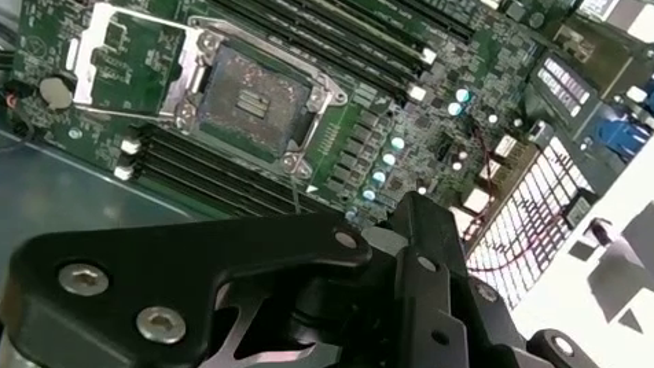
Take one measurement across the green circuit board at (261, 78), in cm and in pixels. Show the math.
True size ≈ 32.0 cm
Opposite edges: (14, 78), (526, 78)
Apparent size = 526 - 14 = 512 px
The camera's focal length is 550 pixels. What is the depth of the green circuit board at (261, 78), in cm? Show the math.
Distance = focal length * true size / apparent size = 550 * 32.0 / 512 = 34.4 cm
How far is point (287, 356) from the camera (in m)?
0.110
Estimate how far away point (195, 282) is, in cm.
8.5
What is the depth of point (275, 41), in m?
0.321
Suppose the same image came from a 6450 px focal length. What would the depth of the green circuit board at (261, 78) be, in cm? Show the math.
Distance = focal length * true size / apparent size = 6450 * 32.0 / 512 = 403.1 cm
